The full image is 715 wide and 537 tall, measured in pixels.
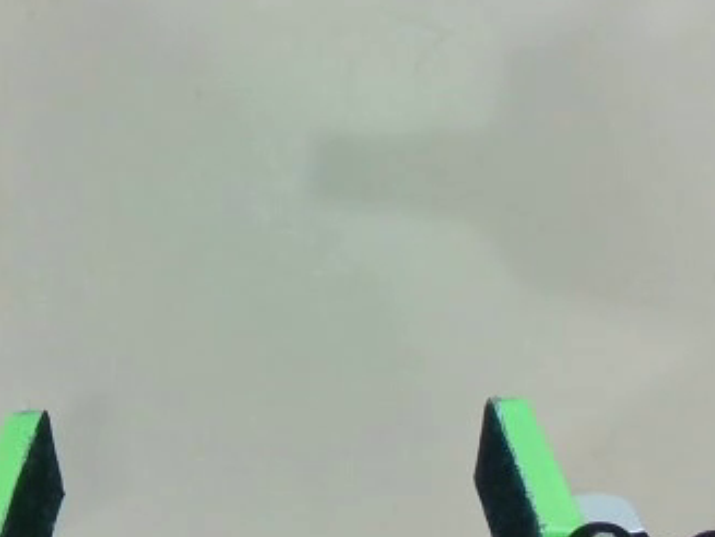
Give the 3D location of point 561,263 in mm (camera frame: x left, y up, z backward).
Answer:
(-90, 1, -340)

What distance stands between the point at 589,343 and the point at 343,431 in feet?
0.40

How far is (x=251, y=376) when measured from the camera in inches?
14.62

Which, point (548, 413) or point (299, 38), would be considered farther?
point (548, 413)

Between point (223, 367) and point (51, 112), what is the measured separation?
5.81 inches

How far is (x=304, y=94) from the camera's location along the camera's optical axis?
335mm

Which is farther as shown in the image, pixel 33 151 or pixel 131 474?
pixel 131 474

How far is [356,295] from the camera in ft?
1.17

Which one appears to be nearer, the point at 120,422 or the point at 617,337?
the point at 617,337

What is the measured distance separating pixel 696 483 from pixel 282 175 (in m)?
0.25

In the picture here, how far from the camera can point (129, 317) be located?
0.37 metres

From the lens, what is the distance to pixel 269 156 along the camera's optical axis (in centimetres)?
34.3

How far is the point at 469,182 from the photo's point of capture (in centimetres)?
33.6

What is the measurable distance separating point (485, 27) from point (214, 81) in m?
0.12

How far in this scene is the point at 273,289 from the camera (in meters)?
0.36

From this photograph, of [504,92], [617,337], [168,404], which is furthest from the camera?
[168,404]

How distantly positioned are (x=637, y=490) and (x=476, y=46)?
0.22 meters

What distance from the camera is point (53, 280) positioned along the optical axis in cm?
37.2

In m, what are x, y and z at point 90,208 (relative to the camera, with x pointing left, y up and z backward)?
(0.126, 0.028, -0.360)

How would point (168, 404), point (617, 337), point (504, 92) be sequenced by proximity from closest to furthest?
1. point (504, 92)
2. point (617, 337)
3. point (168, 404)

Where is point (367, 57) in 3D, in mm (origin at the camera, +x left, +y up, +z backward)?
(-5, 89, -327)

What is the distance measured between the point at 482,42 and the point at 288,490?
0.23m

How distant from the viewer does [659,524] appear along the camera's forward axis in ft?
1.20
